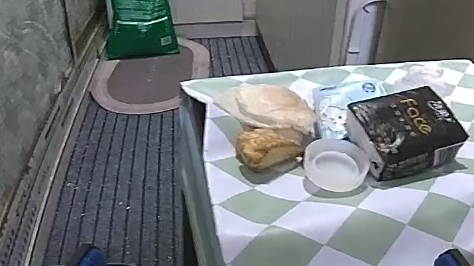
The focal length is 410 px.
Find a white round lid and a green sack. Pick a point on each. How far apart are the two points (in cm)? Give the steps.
White round lid: at (337, 164), depth ≈ 25.9 cm
Green sack: at (141, 2), depth ≈ 133.7 cm
Offset across the image ≈ 68.6 cm
Depth offset = 133.7 − 25.9 = 107.8 cm
Total distance = √(offset across the image² + depth offset²) = √(68.6² + 107.8²) = 127.8 cm
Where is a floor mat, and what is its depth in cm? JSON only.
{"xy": [151, 85], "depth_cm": 125.3}
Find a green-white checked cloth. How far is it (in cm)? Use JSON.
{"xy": [370, 247], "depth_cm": 20.7}
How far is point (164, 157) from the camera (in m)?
0.968
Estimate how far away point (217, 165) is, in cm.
24.6
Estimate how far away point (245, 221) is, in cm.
21.0
